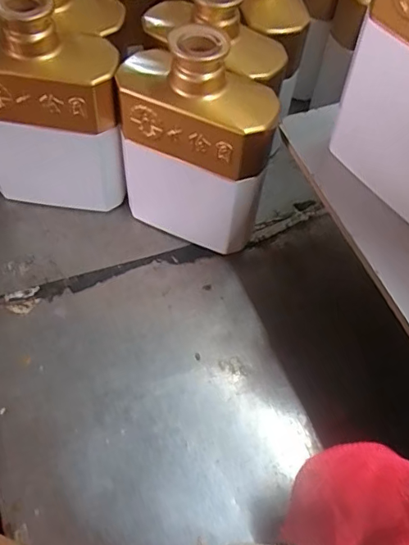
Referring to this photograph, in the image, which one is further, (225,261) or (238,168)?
(225,261)

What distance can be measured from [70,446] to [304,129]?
270 millimetres

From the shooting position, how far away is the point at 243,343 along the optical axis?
36.8cm

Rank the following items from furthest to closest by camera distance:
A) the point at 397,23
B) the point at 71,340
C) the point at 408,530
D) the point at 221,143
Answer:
the point at 71,340, the point at 221,143, the point at 397,23, the point at 408,530

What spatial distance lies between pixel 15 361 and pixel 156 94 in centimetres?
21.5

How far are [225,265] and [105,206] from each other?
0.122 metres

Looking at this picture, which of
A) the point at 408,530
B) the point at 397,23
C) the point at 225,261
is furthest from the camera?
the point at 225,261

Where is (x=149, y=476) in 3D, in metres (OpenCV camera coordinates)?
(-0.037, 0.136, 0.312)

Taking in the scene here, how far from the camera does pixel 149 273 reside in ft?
1.330

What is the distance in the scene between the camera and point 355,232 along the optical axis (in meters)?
0.287

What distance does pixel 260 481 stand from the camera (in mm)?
313

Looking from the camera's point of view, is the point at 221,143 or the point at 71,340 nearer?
the point at 221,143

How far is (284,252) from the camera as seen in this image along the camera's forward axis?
42.1 centimetres

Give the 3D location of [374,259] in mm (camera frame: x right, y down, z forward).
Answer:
(99, -7, 277)

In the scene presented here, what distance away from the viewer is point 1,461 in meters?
0.312

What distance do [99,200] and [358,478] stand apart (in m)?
0.309

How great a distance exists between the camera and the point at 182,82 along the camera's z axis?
314mm

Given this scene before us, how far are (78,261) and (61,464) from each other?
165 millimetres

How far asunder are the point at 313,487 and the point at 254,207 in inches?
8.39

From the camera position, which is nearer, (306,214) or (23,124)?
(23,124)

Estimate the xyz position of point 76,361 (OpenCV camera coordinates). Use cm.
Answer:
(-9.5, 6.6, 35.3)

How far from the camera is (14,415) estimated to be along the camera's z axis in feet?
1.090

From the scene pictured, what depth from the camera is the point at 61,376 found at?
1.132 feet
